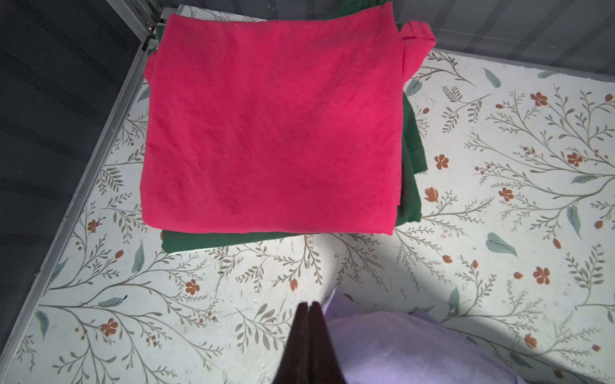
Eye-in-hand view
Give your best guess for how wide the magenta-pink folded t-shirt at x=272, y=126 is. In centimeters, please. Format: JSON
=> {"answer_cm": 21.7}
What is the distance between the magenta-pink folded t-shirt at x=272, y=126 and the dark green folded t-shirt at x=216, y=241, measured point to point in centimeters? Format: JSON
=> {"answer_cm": 11.1}
